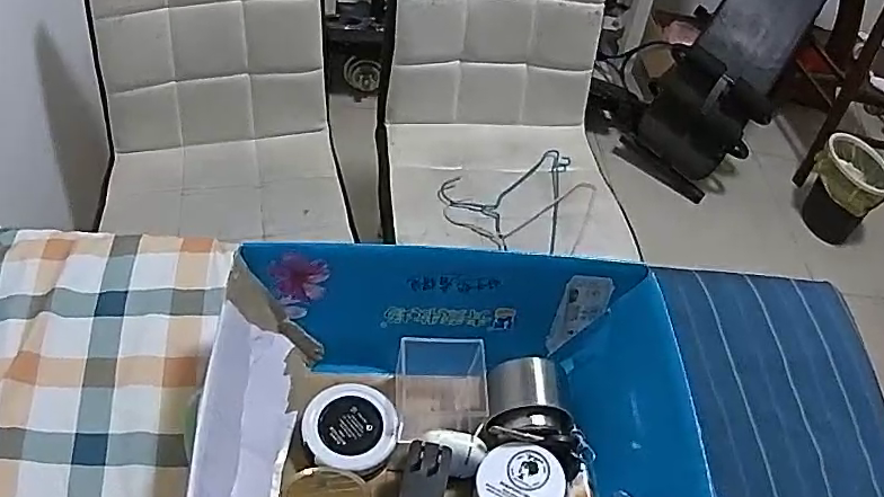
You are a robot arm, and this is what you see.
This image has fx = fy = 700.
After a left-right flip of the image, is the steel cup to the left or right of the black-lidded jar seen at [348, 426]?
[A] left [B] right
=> [A] left
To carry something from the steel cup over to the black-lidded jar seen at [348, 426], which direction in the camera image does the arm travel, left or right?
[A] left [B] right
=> [A] left
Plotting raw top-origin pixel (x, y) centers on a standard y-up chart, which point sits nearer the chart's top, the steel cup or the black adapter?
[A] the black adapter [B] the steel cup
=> [A] the black adapter
